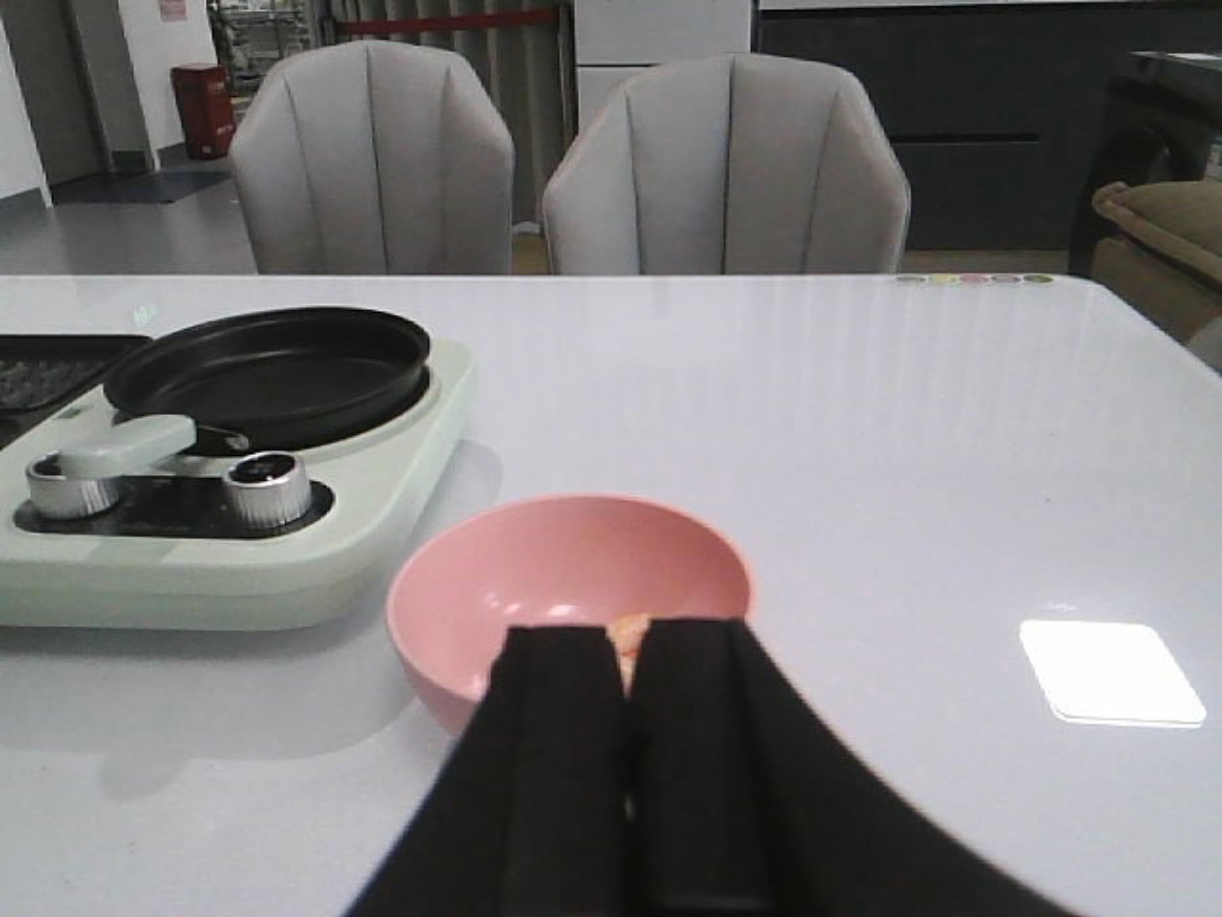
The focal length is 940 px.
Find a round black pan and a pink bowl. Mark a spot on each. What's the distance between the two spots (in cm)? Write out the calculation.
Round black pan: at (319, 373), depth ≈ 54.2 cm
Pink bowl: at (592, 558), depth ≈ 39.3 cm
Difference across the image ≈ 18.2 cm
Depth difference = 54.2 - 39.3 = 14.9 cm
Distance = √(difference across the image² + depth difference²) = √(18.2² + 14.9²) = 23.5 cm
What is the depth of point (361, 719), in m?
0.365
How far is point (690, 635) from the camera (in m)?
0.109
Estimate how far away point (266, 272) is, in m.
1.680
